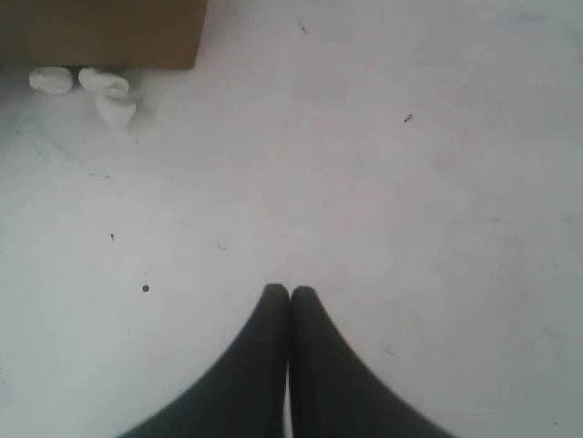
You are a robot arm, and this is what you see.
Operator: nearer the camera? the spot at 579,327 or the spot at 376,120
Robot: the spot at 579,327
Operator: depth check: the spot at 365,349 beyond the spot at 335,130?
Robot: nope
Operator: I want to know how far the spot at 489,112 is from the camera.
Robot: 28.5 cm
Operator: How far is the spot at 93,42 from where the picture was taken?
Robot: 29.8 cm
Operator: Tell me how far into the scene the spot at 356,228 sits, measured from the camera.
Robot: 27.3 cm
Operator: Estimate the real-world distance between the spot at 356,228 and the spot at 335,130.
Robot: 6.7 cm
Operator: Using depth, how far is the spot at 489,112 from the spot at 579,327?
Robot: 13.3 cm
